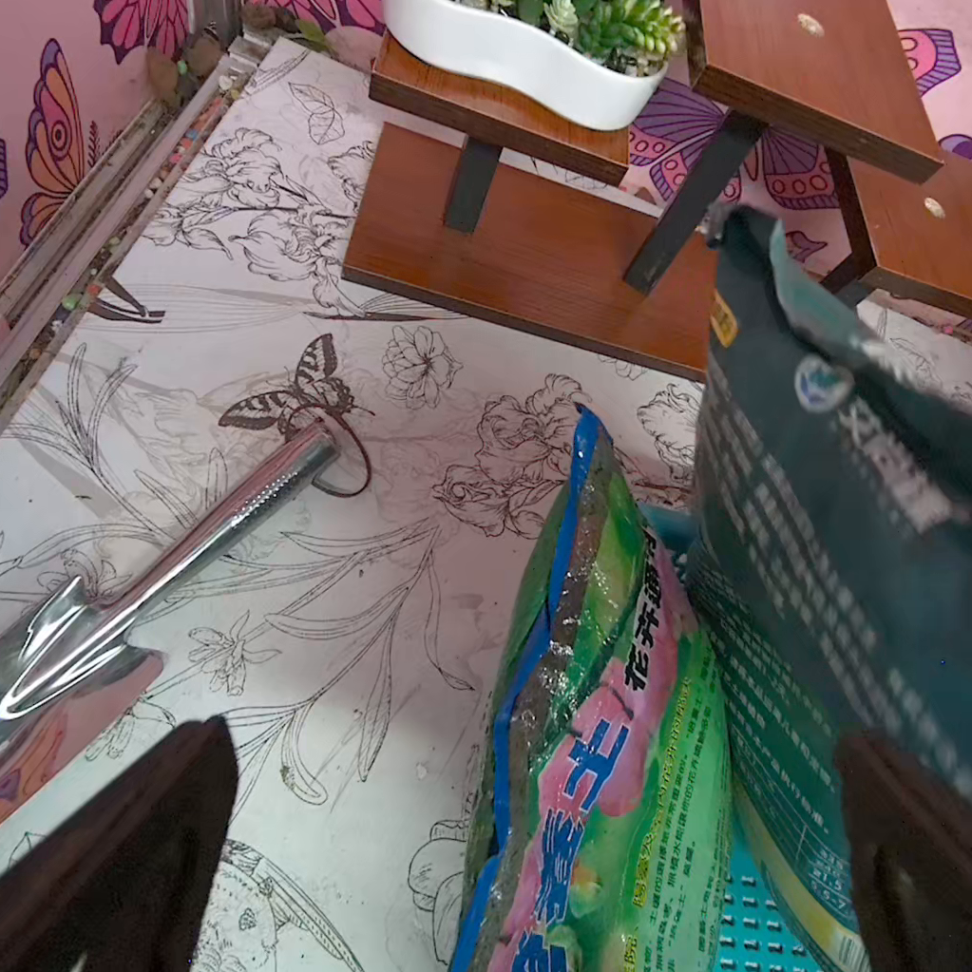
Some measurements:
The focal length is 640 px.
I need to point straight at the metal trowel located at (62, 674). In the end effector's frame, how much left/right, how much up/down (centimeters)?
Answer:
The sideways and vertical offset from the gripper's axis to the metal trowel located at (62, 674) is 21.9 centimeters to the left and 15.2 centimeters down.
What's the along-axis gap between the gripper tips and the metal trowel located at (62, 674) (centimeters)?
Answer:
The gripper's remaining advance to be level with the metal trowel located at (62, 674) is 14.8 centimeters.
